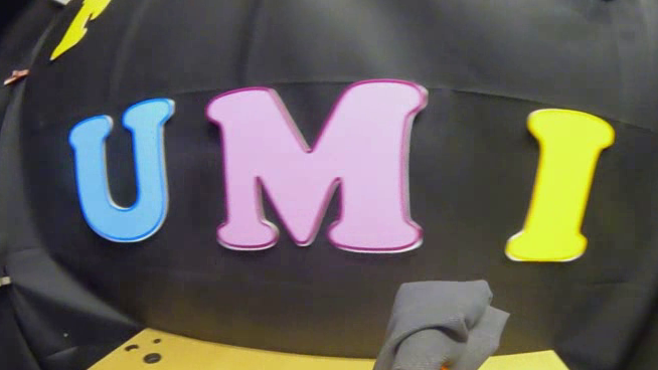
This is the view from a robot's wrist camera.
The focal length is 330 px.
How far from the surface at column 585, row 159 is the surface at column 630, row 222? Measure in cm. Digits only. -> 19.5
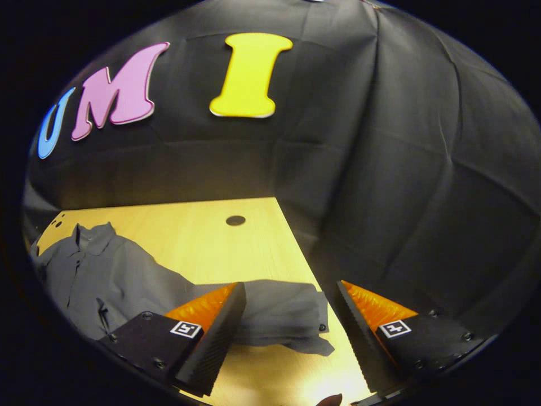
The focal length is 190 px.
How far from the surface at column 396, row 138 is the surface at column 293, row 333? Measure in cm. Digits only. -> 49.7
